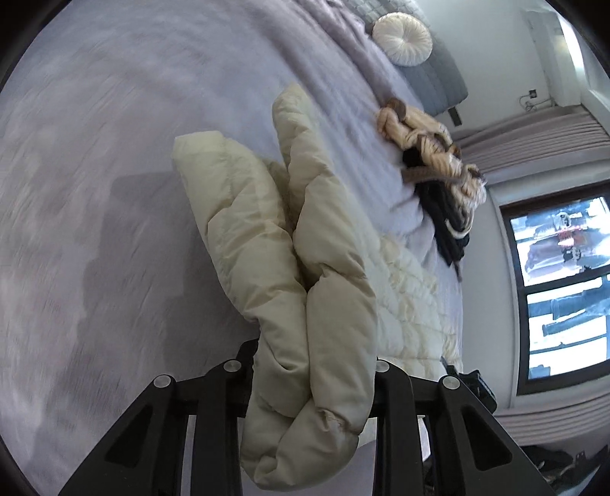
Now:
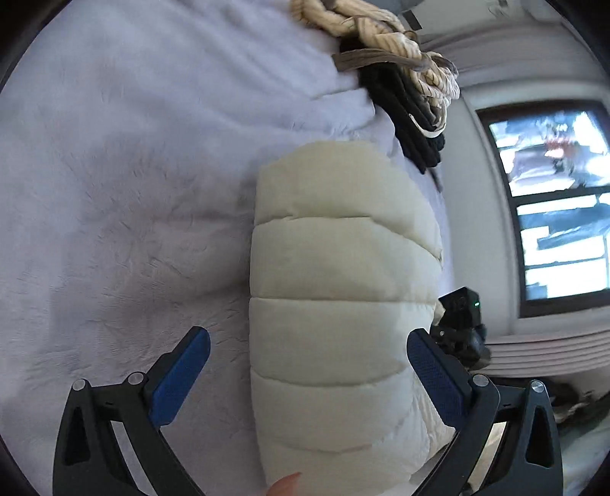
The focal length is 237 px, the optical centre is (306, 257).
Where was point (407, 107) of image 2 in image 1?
[445, 213]
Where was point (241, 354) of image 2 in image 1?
hidden
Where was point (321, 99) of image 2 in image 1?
[395, 211]
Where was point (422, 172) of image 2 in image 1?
[448, 265]
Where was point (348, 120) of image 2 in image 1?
[407, 226]
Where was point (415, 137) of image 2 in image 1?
[446, 237]
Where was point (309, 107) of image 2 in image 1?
[389, 218]
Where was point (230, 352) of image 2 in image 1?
hidden
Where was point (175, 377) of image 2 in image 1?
on the gripper
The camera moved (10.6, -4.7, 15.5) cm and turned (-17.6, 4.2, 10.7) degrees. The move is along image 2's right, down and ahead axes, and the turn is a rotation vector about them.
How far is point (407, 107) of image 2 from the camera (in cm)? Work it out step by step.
Same point in image 1: (445, 213)
Lens distortion: too large to triangulate
Estimated depth ≈ 45.2 cm
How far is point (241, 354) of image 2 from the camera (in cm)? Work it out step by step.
Same point in image 1: hidden, so can't triangulate
Estimated depth ≈ 17.6 cm
